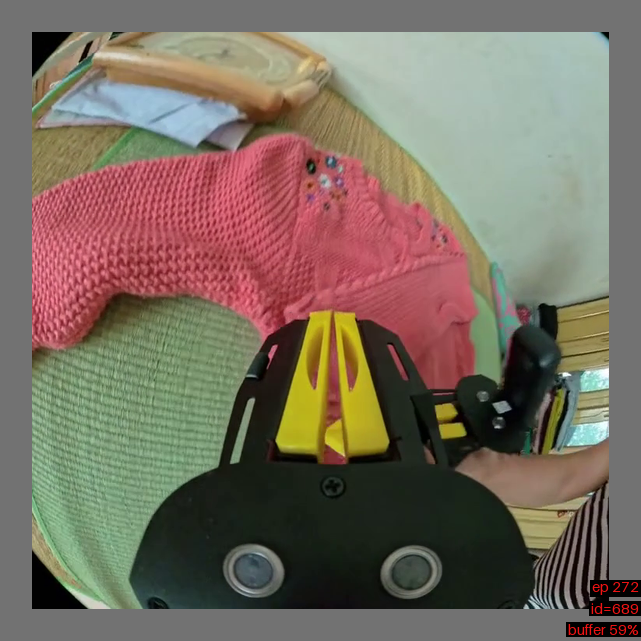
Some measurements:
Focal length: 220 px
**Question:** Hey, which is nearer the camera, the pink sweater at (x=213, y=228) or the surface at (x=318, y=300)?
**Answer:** pink sweater at (x=213, y=228)

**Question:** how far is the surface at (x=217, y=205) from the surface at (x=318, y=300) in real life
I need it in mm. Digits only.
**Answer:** 130

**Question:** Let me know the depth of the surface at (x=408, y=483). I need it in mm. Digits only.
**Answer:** 45

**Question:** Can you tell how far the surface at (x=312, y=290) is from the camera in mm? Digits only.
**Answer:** 211

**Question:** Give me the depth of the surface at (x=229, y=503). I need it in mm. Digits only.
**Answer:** 42

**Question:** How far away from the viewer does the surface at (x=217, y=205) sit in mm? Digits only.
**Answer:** 171

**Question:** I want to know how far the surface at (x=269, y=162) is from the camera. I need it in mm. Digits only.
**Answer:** 187

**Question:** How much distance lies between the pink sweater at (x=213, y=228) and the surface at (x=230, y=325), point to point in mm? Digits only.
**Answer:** 85

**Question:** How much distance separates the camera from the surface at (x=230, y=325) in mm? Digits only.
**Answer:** 174

